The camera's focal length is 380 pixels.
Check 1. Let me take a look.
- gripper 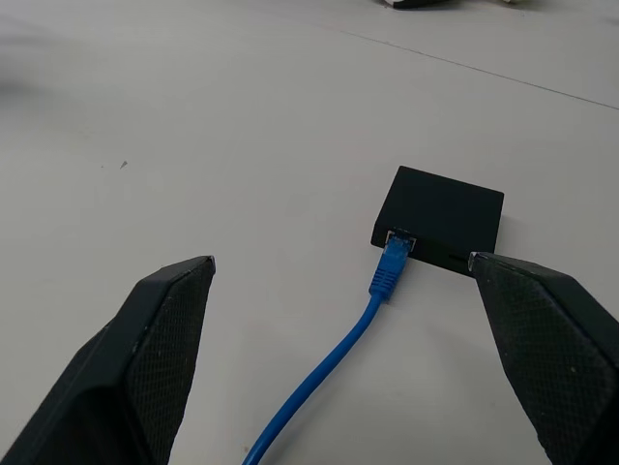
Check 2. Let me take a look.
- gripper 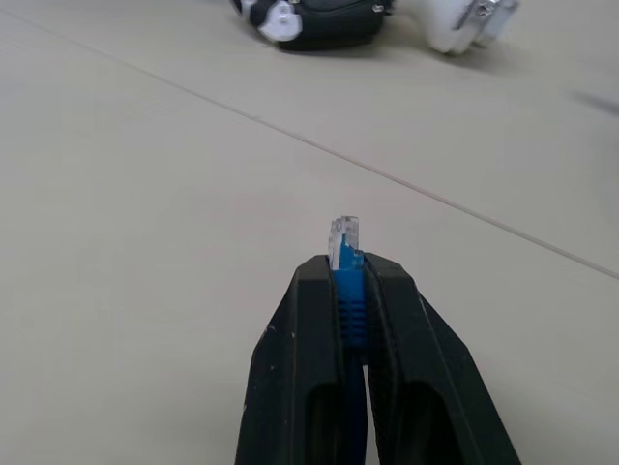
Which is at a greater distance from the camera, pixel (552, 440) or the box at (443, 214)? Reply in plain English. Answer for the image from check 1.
In terms of distance to the camera, between pixel (552, 440) and the box at (443, 214) the larger belongs to the box at (443, 214).
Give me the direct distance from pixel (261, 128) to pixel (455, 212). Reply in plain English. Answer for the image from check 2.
Straight-line distance, pixel (261, 128) to pixel (455, 212): 11.3 centimeters.
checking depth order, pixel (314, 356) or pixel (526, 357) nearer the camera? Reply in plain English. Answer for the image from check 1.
Checking pixel (314, 356) against pixel (526, 357), the one with less depth is pixel (526, 357).
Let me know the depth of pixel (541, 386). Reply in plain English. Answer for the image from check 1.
The camera depth at pixel (541, 386) is 7.2 centimeters.
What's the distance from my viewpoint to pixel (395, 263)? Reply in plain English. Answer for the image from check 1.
Pixel (395, 263) lies at roughly 16.2 centimeters from the camera.
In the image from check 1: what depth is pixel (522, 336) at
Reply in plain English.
Looking through the camera, pixel (522, 336) is about 7.9 centimeters away.
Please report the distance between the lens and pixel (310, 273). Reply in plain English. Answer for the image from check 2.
Pixel (310, 273) sits 7.8 centimeters from the camera.
